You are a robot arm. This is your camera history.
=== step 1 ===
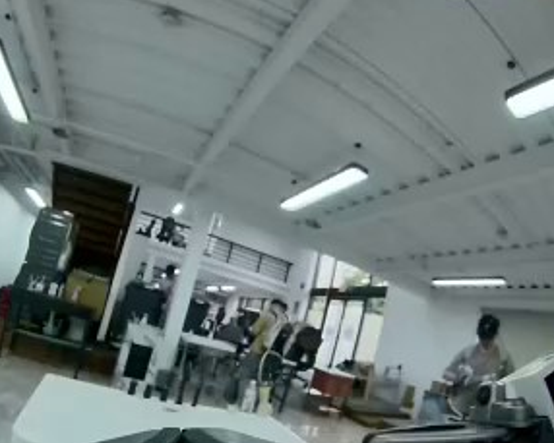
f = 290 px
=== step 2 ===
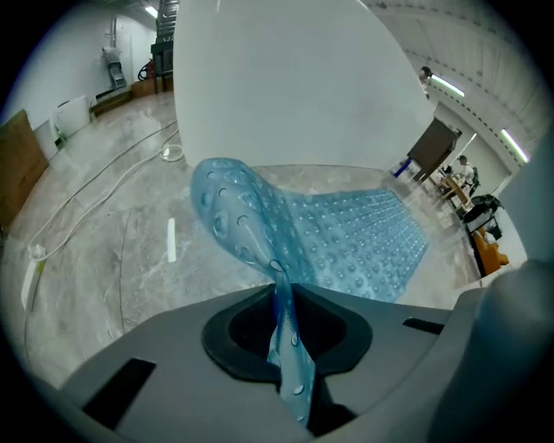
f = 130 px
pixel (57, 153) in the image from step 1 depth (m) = 3.18
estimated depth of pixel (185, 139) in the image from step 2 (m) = 0.27
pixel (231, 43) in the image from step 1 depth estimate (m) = 1.97
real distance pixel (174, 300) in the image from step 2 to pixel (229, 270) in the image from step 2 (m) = 0.12
